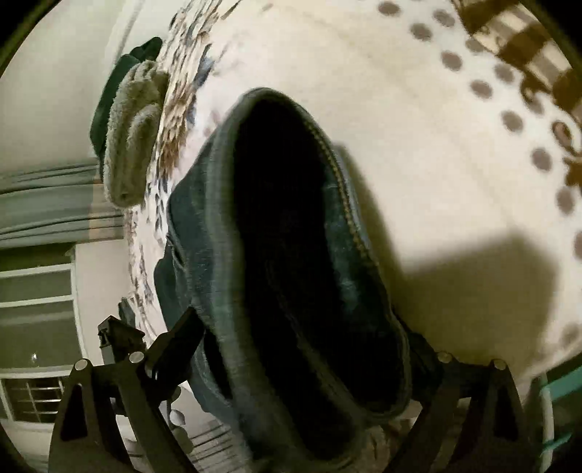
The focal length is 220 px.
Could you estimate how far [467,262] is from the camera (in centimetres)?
7.2

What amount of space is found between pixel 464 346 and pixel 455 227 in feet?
0.186

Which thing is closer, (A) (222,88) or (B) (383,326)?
(B) (383,326)

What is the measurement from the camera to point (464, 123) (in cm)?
6.2

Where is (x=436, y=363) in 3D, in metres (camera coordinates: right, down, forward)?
(0.059, 0.048, 0.067)

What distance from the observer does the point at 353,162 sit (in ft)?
0.330

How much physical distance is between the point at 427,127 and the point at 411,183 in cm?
2.7

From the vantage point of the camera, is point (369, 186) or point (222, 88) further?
point (222, 88)

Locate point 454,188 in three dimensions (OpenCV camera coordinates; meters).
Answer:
(0.067, -0.023, 0.072)

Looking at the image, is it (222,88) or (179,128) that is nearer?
(222,88)

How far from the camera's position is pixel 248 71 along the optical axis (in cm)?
13.2

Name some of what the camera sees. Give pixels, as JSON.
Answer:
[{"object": "grey-green fuzzy roll", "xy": [133, 131]}]

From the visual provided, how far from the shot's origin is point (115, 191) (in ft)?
1.198

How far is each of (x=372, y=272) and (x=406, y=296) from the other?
0.027m

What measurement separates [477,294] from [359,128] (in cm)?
9.4

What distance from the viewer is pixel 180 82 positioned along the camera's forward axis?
235 millimetres

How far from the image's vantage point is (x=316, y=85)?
10.2 centimetres

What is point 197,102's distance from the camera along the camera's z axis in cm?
18.6
